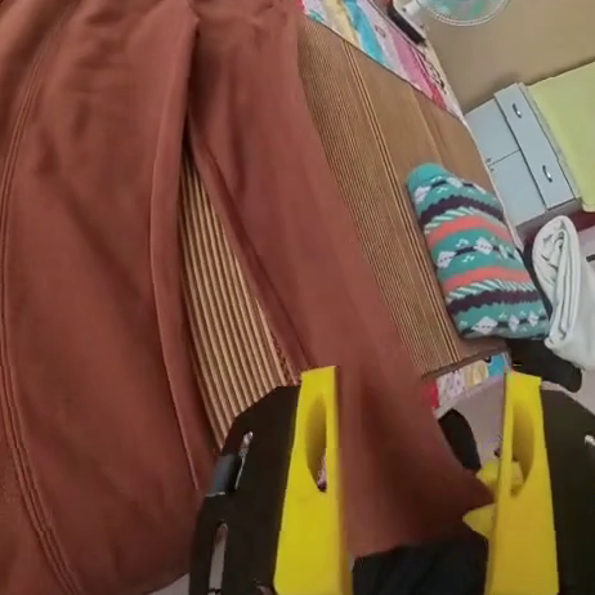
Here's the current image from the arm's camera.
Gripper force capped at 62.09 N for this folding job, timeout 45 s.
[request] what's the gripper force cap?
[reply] 62.09 N
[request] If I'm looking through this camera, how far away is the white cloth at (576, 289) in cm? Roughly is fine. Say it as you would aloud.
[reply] seventy-four centimetres
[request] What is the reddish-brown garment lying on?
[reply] It is lying on a striped brown mat.
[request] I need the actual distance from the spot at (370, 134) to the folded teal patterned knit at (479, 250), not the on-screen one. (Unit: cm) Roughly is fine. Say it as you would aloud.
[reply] thirty-eight centimetres
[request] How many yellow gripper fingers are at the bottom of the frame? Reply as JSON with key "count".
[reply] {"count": 2}
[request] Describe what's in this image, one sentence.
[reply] A gripper is over a reddish-brown garment spread on a striped brown mat, with folded fabric items and a drawer unit off to the right.
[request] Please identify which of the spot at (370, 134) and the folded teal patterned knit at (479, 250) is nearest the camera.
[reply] the folded teal patterned knit
